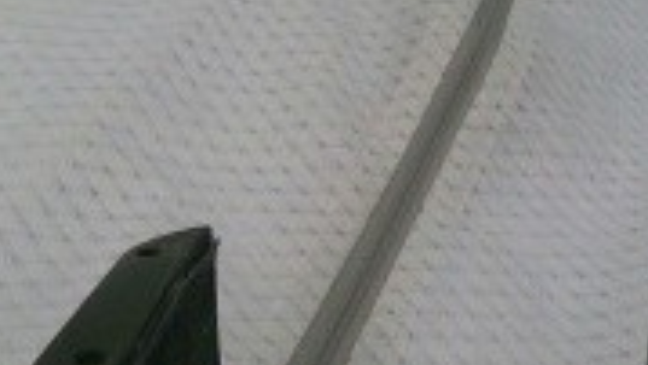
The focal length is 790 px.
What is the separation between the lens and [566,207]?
0.211 m

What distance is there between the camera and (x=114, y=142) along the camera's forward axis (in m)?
0.200

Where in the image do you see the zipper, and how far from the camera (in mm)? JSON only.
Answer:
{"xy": [389, 243], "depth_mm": 195}

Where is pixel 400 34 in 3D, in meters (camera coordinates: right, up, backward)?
(0.023, 0.043, -0.239)

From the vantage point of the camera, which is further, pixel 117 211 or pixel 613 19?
pixel 613 19

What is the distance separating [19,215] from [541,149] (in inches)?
5.41

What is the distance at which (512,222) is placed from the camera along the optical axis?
8.09 inches

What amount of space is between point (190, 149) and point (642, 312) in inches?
4.83

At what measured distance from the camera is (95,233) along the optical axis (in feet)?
0.604

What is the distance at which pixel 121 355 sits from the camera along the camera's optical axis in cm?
7.2

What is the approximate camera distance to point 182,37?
22.4 cm

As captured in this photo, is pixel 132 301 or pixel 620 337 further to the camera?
pixel 620 337

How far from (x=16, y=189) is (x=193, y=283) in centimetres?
10.9

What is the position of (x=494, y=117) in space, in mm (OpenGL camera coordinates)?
(49, 18, -226)

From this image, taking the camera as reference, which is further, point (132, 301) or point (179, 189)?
point (179, 189)

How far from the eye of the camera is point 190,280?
0.299 feet

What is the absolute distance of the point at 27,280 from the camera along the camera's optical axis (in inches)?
6.83

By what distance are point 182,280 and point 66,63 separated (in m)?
0.139
